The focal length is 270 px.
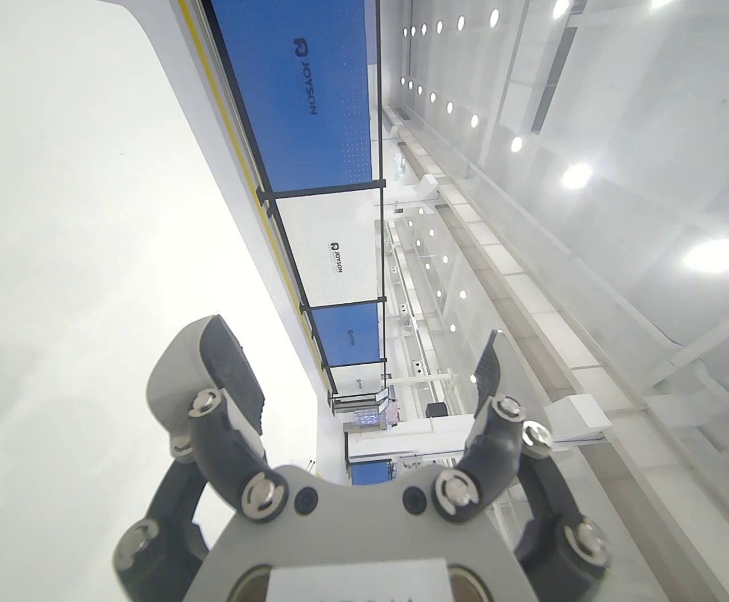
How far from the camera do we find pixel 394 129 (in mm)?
7397

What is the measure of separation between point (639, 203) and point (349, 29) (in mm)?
3320

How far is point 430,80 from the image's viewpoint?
6.351 m

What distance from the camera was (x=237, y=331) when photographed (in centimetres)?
43.9

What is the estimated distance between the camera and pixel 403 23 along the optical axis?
21.098ft

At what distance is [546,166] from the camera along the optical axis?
3.744 metres

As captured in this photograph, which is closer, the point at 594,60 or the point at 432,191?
the point at 594,60

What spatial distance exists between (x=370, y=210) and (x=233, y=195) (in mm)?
1105

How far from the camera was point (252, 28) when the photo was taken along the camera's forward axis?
155.1cm

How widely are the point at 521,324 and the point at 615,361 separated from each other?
1255mm

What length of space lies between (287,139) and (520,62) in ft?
14.377

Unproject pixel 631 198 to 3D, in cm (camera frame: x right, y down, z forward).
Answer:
(300.7, -132.9, 274.5)

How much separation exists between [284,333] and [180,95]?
5.014 feet

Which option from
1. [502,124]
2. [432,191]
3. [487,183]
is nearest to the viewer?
[502,124]

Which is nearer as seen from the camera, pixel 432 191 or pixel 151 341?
pixel 151 341

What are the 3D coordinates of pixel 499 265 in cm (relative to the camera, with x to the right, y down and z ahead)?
(243.2, -90.2, 444.5)

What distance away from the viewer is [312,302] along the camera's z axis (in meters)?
2.893

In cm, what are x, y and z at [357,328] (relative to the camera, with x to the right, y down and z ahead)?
(-0.5, 12.9, 310.9)

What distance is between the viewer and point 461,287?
5516 millimetres

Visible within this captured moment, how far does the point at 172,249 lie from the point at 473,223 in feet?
18.784

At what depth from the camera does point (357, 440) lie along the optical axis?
14.033 ft

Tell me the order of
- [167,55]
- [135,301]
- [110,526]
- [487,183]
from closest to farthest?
1. [110,526]
2. [135,301]
3. [167,55]
4. [487,183]

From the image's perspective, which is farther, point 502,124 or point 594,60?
point 502,124
